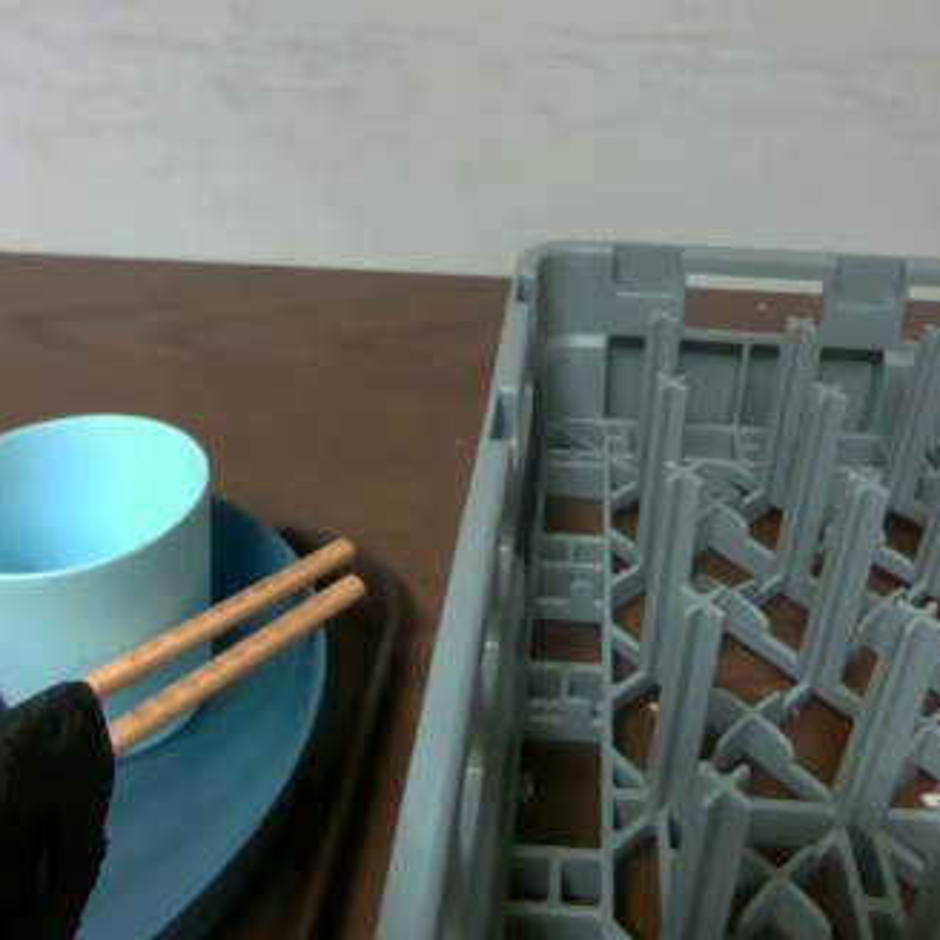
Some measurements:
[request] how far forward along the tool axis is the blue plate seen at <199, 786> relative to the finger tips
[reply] Approximately 132 millimetres.
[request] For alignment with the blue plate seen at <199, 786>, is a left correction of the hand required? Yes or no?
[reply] Yes.
